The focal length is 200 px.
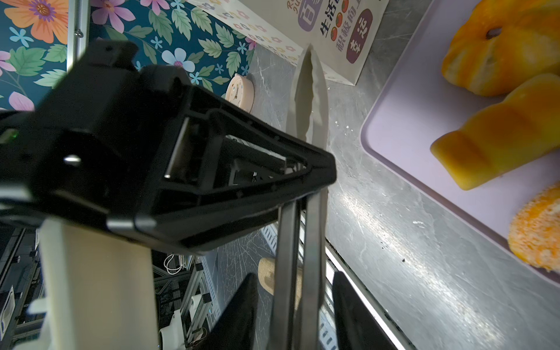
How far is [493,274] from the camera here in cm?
20.6

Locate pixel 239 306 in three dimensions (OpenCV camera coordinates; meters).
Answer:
(-0.019, 0.046, 0.069)

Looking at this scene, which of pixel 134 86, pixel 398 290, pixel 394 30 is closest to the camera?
pixel 134 86

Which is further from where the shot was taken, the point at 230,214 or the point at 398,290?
the point at 398,290

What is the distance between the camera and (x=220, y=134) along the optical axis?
0.103 m

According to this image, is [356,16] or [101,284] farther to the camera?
[356,16]

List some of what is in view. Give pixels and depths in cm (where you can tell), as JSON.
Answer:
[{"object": "croissant", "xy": [499, 145], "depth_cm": 15.6}, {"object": "pink clock", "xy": [241, 90], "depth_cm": 59.5}, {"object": "ring-shaped bun", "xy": [499, 45]}, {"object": "lavender tray", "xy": [402, 121], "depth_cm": 28.0}, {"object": "seeded roll", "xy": [539, 230]}]

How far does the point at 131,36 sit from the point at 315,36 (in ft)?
1.821

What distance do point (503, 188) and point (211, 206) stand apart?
0.280m

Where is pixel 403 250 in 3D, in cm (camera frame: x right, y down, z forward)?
(15.1, 10.5, 26.9)

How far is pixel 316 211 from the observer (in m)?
0.095

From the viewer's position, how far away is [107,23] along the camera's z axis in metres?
0.484

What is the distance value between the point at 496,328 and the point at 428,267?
2.79 inches

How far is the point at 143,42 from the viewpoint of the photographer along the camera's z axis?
536 mm

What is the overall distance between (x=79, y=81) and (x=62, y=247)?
0.173ft

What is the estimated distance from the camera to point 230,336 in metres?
0.059

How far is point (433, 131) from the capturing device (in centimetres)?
25.2

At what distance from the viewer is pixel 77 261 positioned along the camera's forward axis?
0.069 meters
